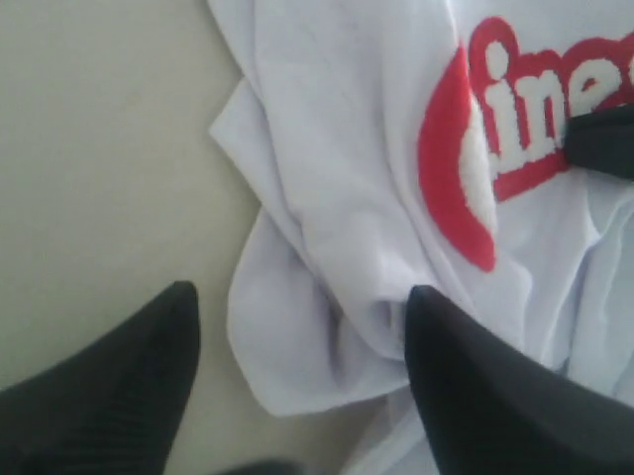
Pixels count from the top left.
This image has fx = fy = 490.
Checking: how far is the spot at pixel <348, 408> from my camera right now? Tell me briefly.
The range from the camera to the spot at pixel <348, 408> is 18.6 cm.
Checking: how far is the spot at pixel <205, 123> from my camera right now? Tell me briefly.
The range from the camera to the spot at pixel <205, 123> is 15.2 cm.
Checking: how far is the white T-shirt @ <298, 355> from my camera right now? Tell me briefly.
The range from the camera to the white T-shirt @ <298, 355> is 16.8 cm.
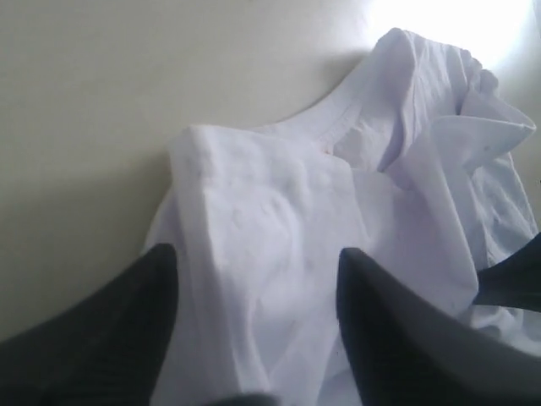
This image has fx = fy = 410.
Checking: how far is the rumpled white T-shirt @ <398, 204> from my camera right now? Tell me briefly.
The range from the camera to the rumpled white T-shirt @ <398, 204> is 25.2 cm.
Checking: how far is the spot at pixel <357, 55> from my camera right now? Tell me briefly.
The range from the camera to the spot at pixel <357, 55> is 27.1 cm.
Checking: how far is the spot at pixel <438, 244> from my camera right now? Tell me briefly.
The range from the camera to the spot at pixel <438, 244> is 23.9 cm.
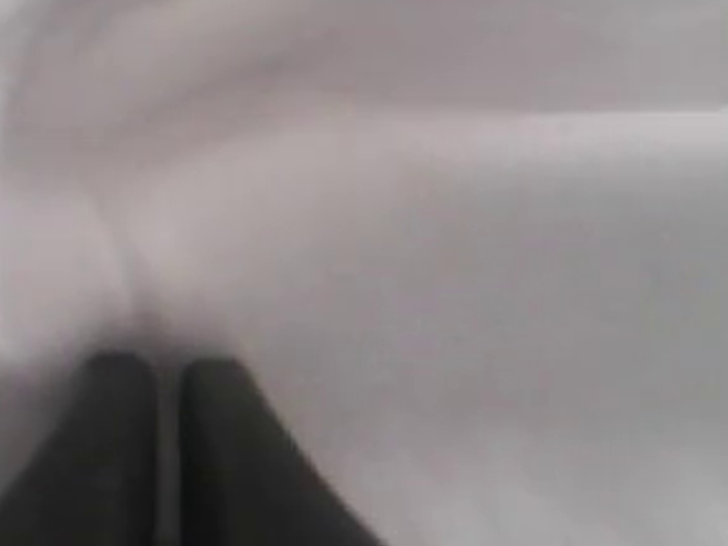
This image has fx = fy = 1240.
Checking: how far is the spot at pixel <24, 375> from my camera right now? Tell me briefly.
The range from the camera to the spot at pixel <24, 375> is 12.5 cm.
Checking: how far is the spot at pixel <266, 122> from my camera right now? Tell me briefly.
The range from the camera to the spot at pixel <266, 122> is 14.1 cm.
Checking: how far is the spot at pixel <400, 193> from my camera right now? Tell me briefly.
The range from the camera to the spot at pixel <400, 193> is 14.2 cm.
